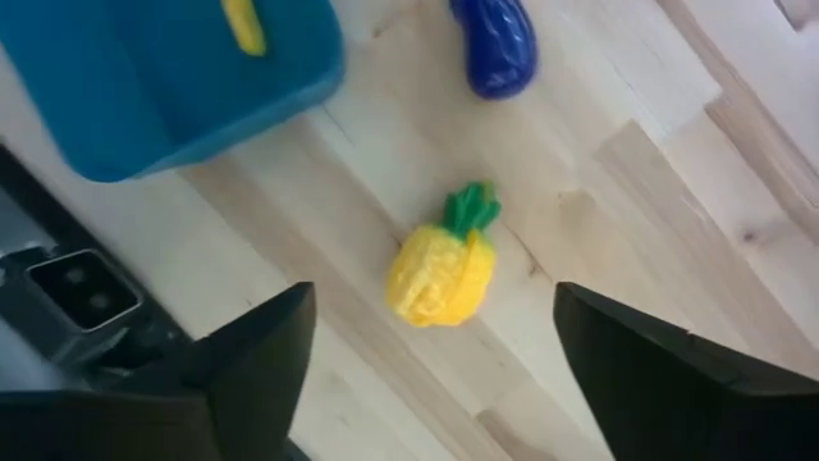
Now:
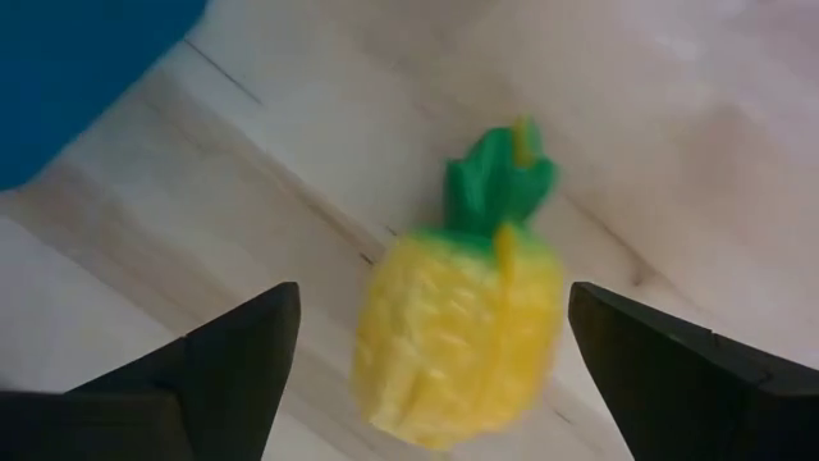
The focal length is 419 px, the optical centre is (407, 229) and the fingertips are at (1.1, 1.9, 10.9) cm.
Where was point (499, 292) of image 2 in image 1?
[466, 257]
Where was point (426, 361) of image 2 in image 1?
[431, 280]
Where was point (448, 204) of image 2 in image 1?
[446, 214]
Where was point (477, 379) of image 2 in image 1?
[450, 294]
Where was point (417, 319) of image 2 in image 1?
[429, 261]
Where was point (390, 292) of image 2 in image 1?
[417, 248]
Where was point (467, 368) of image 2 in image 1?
[448, 286]
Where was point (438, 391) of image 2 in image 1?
[432, 295]
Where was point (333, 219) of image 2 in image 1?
[380, 212]
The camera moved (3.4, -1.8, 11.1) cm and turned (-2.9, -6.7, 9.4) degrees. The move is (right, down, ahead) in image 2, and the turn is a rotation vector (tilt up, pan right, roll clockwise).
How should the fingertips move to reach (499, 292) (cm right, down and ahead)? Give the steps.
Match in image 1: (466, 257)
Lens distortion: small
With the camera's turn undone = (466, 257) rotated by (2.9, 6.7, -9.4) degrees = (519, 222)
Shift in y = 222 − 292 = -70 px
Pixels from centre = 222 − 229 = -7 px
Depth = (focal length × move down − pixels from centre × move ahead) ÷ shift = (419 × (-1.8) − (-7) × 11.1) ÷ (-70) = (-754.2 − (-77.7)) ÷ (-70) = -676.5 ÷ (-70) = 9.7 cm
Right of the camera = (x − centre x) × depth ÷ focal length = (499 − 407) × 9.7 ÷ 419 = 2.1 cm
Down from the camera = (y − centre y) × depth ÷ focal length = (292 − 229) × 9.7 ÷ 419 = 1.5 cm
Offset = (right, down, depth) − fingertips = (2.1, 1.5, 9.7) − (1.1, 1.9, 10.9) = (1.0, -0.4, -1.2) cm
Between the fingers? yes
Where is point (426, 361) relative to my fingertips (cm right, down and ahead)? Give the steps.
Match in image 1: (431, 280)
Lens distortion: small
With the camera's turn undone = (431, 280) rotated by (2.9, 6.7, -9.4) degrees = (487, 251)
Shift in y = 251 − 361 = -110 px
Pixels from centre = 251 − 229 = 22 px
Depth = (focal length × move down − pixels from centre × move ahead) ÷ shift = (419 × (-1.8) − 22 × 11.1) ÷ (-110) = (-754.2 − 244.2) ÷ (-110) = -998.4 ÷ (-110) = 9.1 cm
Right of the camera = (x − centre x) × depth ÷ focal length = (426 − 407) × 9.1 ÷ 419 = 0.4 cm
Down from the camera = (y − centre y) × depth ÷ focal length = (361 − 229) × 9.1 ÷ 419 = 2.9 cm
Offset = (right, down, depth) − fingertips = (0.4, 2.9, 9.1) − (1.1, 1.9, 10.9) = (-0.7, 1.0, -1.8) cm
Between the fingers? yes
